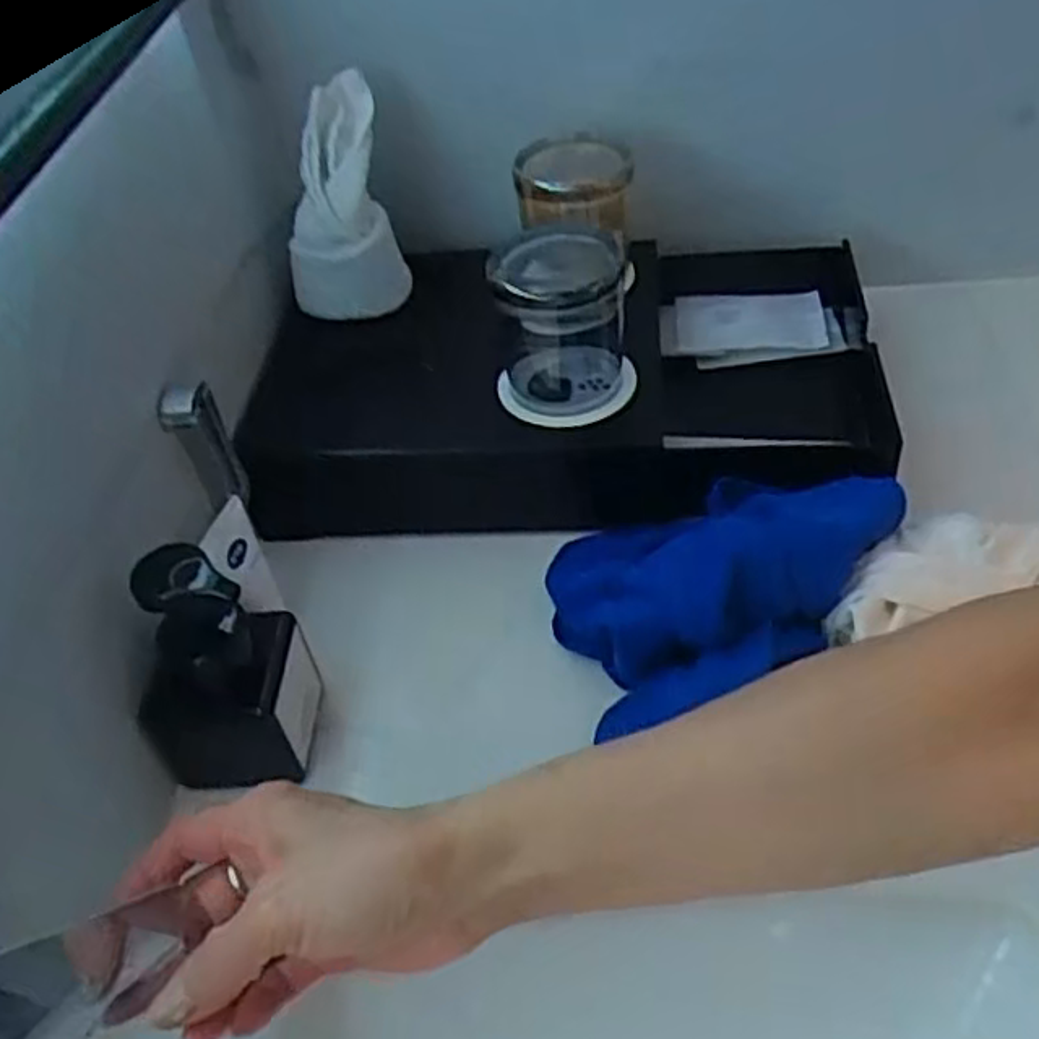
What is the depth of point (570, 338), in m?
0.539
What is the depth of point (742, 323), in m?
0.712
